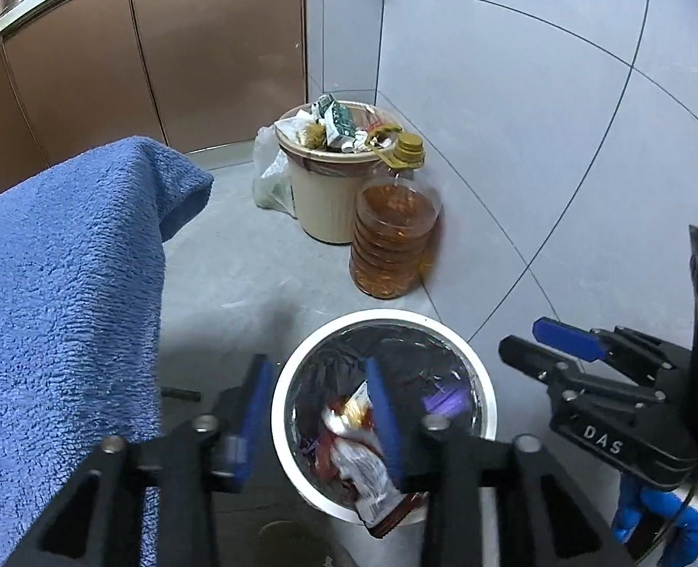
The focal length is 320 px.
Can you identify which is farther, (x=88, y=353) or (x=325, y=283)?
(x=325, y=283)

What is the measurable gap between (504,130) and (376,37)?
17.99 inches

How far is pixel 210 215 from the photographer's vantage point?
824 millimetres

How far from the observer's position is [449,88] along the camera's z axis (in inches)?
17.49

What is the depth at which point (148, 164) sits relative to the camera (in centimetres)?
24.4

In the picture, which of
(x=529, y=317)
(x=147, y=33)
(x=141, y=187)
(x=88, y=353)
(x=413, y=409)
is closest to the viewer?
(x=413, y=409)

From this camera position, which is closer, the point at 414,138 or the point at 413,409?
the point at 413,409

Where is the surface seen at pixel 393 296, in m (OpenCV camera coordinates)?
(0.100, 0.028, 0.703)

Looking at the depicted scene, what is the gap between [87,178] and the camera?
0.198 metres

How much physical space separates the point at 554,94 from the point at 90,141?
1.129m

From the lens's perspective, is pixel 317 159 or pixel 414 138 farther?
pixel 317 159

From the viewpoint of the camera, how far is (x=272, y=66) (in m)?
0.724

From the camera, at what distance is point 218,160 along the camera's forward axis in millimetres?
921

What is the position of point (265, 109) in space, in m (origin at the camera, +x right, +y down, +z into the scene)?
(-0.243, -0.525, 0.831)

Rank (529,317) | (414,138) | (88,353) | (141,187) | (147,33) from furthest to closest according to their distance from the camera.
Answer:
1. (147,33)
2. (414,138)
3. (529,317)
4. (141,187)
5. (88,353)

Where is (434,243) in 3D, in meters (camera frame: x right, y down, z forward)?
(0.180, -0.082, 0.646)

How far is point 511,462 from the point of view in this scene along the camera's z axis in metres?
0.066

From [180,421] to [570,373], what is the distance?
2.008 feet

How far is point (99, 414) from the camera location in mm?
114

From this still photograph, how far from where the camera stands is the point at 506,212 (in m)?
0.411

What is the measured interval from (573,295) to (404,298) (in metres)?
0.423

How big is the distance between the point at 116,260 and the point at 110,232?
0.022m

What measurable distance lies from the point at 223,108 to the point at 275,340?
68.6 cm
